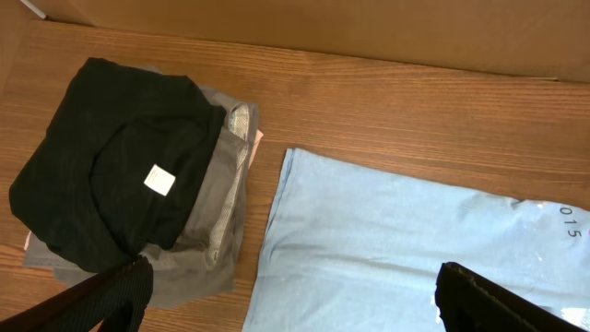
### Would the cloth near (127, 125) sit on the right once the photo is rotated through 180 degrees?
yes

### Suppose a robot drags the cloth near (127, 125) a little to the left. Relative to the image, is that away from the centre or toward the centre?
away from the centre

